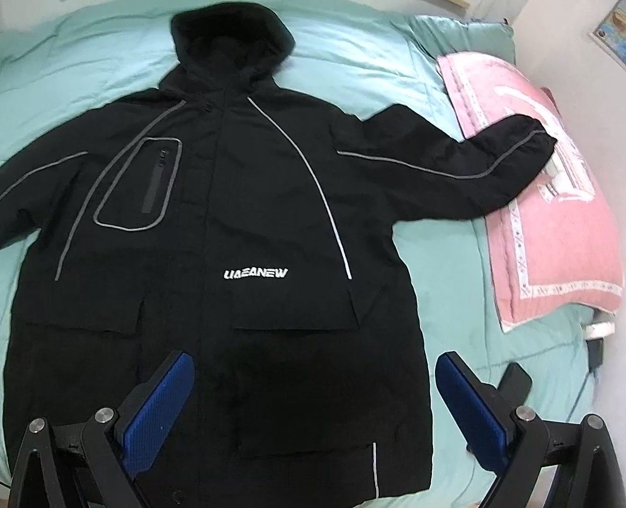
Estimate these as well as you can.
(1) Depth to the pink pillow at (557, 220), please. I need it in centimetres.
Solution: 37.8
(2) Please report the distance between the lens and the green-covered bed at (450, 258). I need it in centimetres.
Solution: 42.6
(3) Now find how far the green-covered bed at (450, 258) is from the black hooded jacket at (234, 248). I need it in centimetres.
Solution: 32.9
(4) Could you figure out which of the surface at (473, 77) and the black hooded jacket at (234, 248) is farther away?
Solution: surface at (473, 77)
(5) Could you figure out which of the surface at (436, 66) and the surface at (266, 60) is farther away?
Solution: surface at (436, 66)
(6) distance from the pink pillow at (557, 220) to the surface at (473, 77) (centimetres)?
Solution: 43.2
(7) Using depth, how far is the surface at (266, 60) from the surface at (429, 478) (centimetres)?
Solution: 74.8
